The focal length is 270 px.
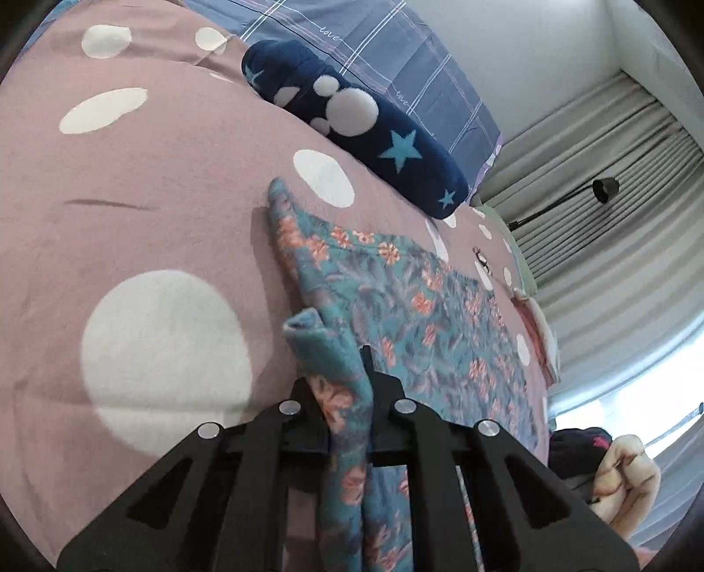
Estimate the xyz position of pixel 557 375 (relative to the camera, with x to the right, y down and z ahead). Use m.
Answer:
(0.637, 0.274, 0.608)

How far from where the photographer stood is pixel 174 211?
0.11m

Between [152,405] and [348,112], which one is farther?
[348,112]

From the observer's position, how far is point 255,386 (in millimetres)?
99

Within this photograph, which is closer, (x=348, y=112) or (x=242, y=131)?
(x=242, y=131)

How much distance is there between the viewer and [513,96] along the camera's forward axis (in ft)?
3.38

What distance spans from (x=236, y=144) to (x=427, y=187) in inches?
10.16

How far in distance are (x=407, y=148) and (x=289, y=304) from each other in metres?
0.27

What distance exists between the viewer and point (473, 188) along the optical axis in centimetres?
125.1

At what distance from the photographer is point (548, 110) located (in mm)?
1118

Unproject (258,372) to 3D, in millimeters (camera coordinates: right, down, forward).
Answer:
(-37, 35, 103)

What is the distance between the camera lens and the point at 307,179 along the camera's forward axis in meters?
0.20

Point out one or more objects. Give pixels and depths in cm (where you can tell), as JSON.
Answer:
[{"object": "black lamp", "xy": [605, 189]}, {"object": "blue plaid sheet", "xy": [396, 57], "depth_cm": 68.0}, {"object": "pink polka-dot bed cover", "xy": [132, 211], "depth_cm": 9.0}]

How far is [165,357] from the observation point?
0.08 m

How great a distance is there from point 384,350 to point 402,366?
0.059ft

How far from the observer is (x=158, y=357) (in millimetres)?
76

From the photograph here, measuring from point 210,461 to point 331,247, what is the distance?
0.14m

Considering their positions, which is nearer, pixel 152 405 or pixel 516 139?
pixel 152 405
